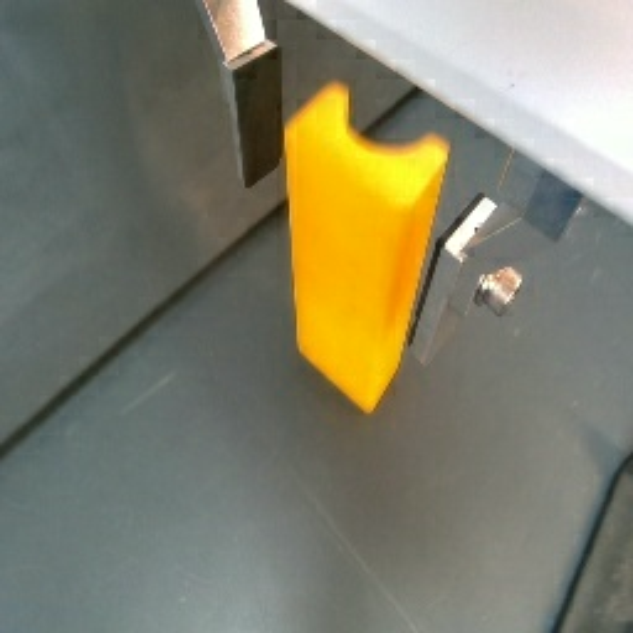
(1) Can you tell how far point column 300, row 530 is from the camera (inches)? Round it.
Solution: 7
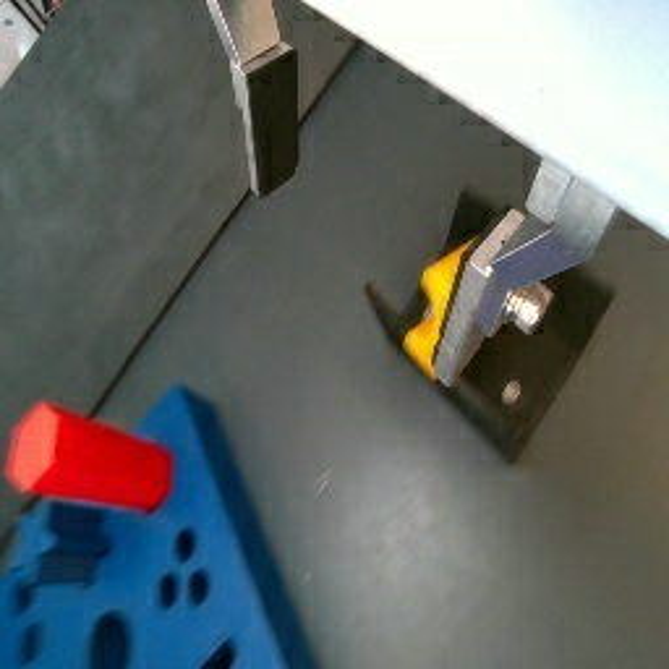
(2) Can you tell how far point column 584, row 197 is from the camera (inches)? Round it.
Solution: 3
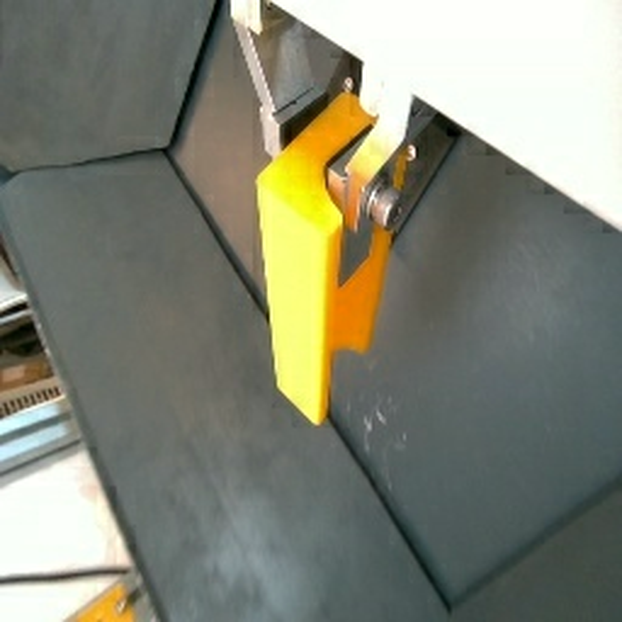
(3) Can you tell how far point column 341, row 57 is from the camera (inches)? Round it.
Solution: 14
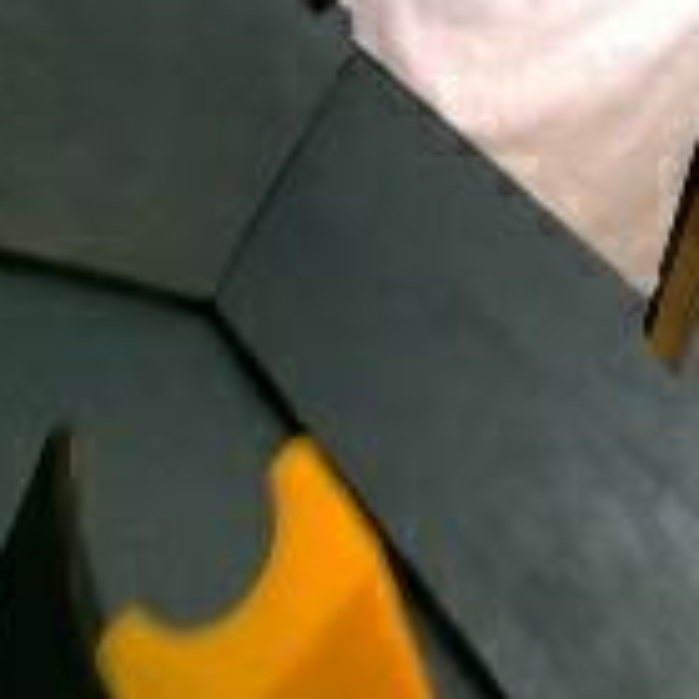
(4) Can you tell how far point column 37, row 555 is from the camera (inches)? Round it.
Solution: 7
